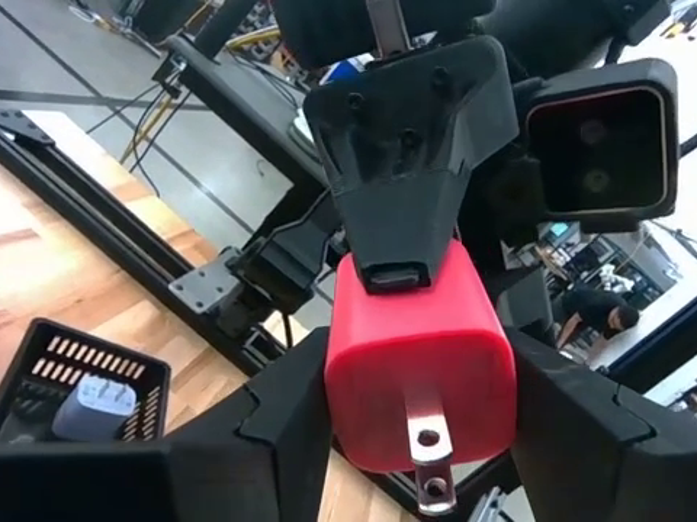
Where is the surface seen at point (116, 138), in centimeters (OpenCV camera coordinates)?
(-119.7, -63.6, 249.6)

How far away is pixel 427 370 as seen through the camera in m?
0.08

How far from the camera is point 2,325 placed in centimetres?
40.7

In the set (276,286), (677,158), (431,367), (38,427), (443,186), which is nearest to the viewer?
(431,367)

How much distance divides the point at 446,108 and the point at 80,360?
0.38 meters

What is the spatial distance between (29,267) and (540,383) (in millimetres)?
522

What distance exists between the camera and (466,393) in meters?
0.08

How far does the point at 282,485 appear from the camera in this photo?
0.207 ft

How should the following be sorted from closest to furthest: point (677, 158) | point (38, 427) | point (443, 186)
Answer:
point (443, 186)
point (677, 158)
point (38, 427)

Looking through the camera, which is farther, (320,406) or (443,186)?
(443,186)

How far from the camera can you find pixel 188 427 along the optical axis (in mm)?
64

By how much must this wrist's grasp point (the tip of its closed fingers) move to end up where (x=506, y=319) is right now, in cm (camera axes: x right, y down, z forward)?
(3.8, 0.0, 4.9)

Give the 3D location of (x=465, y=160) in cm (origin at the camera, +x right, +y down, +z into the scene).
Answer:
(3.2, -2.7, 12.5)

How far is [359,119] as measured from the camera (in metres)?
0.14

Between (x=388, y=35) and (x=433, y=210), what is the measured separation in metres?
0.07

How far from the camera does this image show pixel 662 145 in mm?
149

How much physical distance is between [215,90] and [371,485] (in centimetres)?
72.7

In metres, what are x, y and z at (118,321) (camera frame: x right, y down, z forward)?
(-0.238, 0.063, 0.497)

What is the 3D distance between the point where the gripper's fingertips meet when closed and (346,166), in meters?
0.05

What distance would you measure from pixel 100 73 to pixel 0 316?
3059 mm

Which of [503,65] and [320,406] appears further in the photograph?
[503,65]

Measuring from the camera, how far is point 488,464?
1.819ft

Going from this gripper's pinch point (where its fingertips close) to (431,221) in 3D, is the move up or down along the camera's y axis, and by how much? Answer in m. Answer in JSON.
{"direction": "up", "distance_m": 0.029}

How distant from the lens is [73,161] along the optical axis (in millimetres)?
617

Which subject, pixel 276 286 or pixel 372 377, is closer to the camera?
pixel 372 377

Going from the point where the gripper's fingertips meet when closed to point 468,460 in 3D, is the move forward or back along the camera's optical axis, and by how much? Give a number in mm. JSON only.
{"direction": "back", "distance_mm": 21}

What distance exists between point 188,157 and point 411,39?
2.99 m
